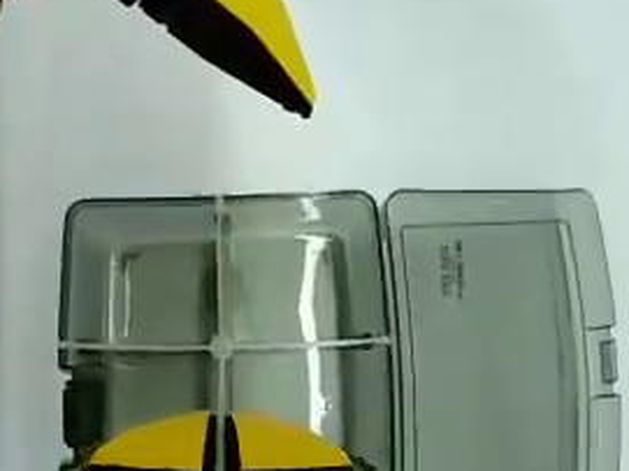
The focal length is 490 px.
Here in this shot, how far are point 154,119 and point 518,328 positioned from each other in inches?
8.03

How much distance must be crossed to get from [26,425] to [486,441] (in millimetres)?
207

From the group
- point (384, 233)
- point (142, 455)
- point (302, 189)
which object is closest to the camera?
point (142, 455)

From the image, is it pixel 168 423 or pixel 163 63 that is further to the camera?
pixel 163 63

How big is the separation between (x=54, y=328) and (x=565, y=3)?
1.258ft

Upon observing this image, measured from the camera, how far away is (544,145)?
0.257 metres

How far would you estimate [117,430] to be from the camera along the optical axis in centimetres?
18.6

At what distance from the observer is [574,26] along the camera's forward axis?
0.955 ft

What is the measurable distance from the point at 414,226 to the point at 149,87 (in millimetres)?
148

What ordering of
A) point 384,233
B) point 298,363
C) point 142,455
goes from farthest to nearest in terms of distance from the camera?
point 298,363, point 384,233, point 142,455

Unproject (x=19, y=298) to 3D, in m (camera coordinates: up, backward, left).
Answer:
(-0.032, -0.195, 0.134)

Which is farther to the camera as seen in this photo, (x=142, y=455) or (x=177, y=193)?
(x=177, y=193)

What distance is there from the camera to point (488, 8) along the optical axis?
0.281m

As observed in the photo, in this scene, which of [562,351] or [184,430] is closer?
[184,430]

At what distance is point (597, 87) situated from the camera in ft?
0.912

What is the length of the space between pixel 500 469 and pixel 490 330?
0.066 meters

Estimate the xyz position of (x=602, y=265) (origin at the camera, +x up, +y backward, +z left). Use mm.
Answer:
(-17, -208, -142)

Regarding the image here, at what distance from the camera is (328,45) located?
254 millimetres

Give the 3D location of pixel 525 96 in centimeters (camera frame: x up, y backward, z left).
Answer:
(7.8, -26.4, -12.9)

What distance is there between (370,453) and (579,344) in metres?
0.116

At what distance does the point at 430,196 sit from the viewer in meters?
0.196

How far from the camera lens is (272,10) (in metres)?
0.113

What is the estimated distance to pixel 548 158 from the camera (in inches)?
10.03
